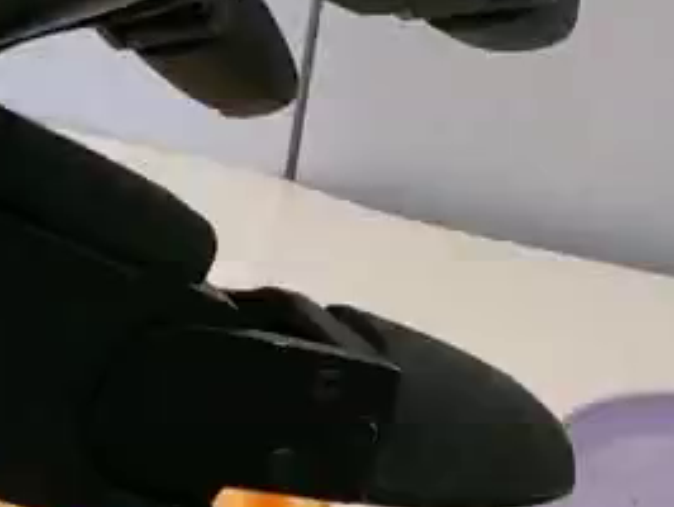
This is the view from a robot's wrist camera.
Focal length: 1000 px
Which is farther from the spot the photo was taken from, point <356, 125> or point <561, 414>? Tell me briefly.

Looks like point <356, 125>.

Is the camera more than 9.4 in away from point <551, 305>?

Yes

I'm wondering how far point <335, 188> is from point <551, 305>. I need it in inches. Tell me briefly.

~7.3 in

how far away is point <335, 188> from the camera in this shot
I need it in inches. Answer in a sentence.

That's 26.4 in.

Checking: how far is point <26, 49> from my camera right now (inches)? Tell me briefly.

Close to 26.4 in.

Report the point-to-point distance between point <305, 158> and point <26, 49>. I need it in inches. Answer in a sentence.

The distance is about 7.9 in.

